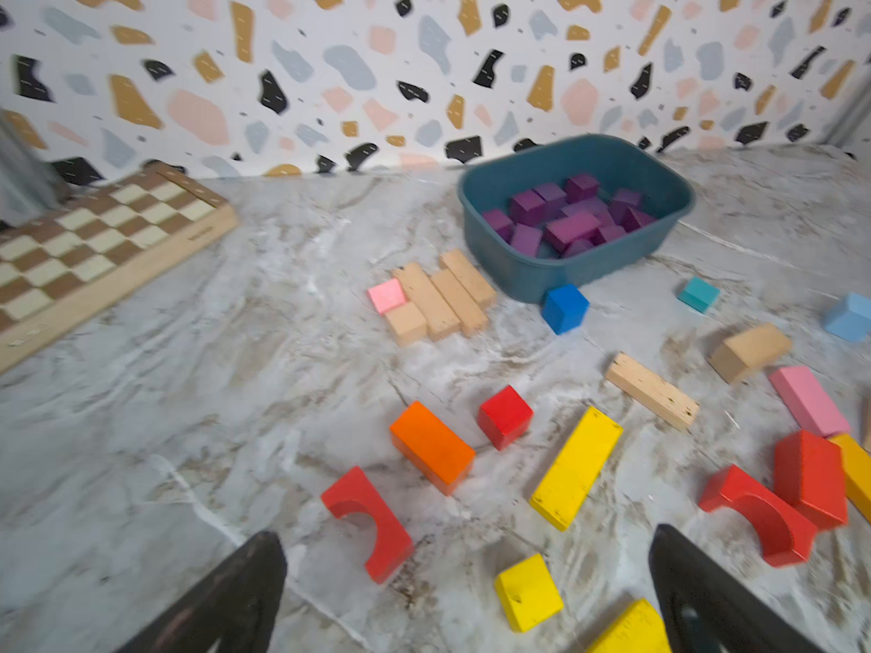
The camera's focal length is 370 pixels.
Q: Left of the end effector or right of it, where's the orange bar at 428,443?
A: left
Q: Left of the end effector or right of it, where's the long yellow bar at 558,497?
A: right
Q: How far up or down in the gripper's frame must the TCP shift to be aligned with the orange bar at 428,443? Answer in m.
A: down by 0.085m
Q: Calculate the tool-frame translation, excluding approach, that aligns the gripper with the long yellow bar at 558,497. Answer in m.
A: right by 0.062m, then down by 0.114m
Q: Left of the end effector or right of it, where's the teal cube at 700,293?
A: right
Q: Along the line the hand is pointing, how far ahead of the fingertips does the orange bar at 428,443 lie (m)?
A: 0.130m
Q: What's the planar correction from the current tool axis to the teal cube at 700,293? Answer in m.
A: right by 0.238m, then down by 0.044m
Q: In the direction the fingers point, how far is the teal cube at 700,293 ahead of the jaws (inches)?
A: 11.4in
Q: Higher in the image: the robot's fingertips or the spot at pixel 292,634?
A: the robot's fingertips
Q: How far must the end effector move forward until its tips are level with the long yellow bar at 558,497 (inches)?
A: 4.4in
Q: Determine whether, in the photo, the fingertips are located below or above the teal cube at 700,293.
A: below
